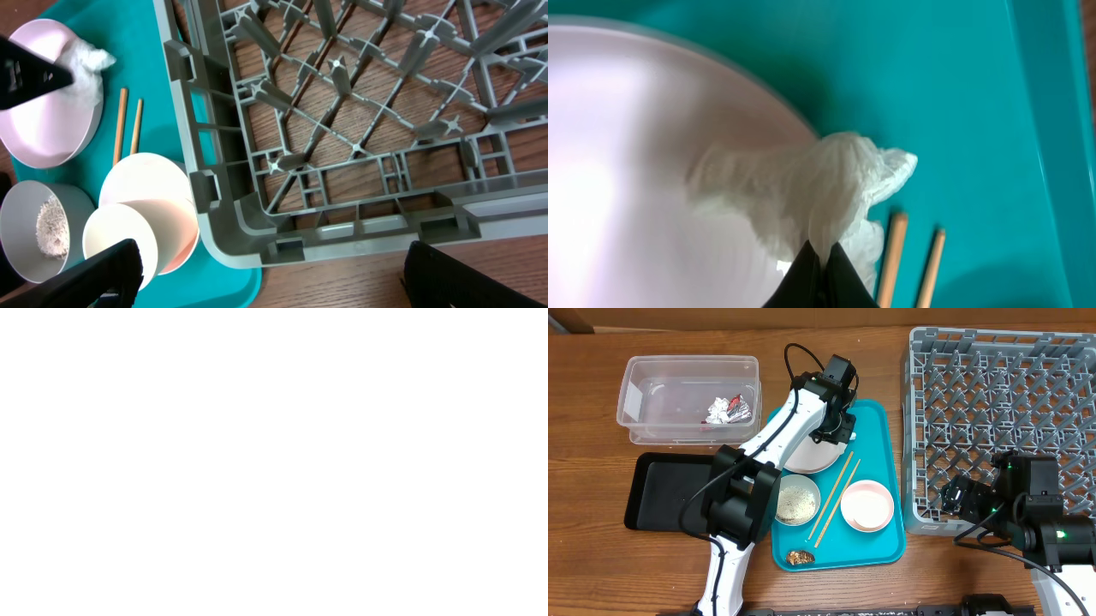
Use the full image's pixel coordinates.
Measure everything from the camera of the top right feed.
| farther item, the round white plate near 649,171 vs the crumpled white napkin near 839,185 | round white plate |
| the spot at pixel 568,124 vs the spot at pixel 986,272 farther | spot at pixel 986,272 |
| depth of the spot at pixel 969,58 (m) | 0.122 |
